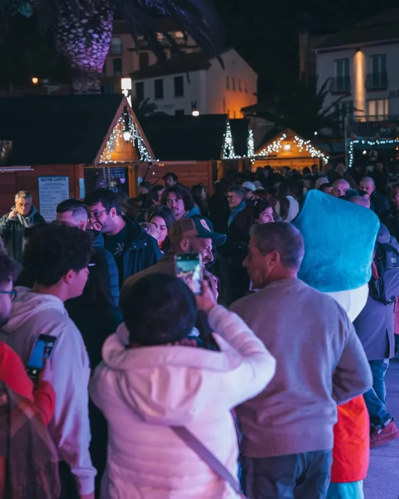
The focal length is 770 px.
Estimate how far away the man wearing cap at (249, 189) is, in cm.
1157.0
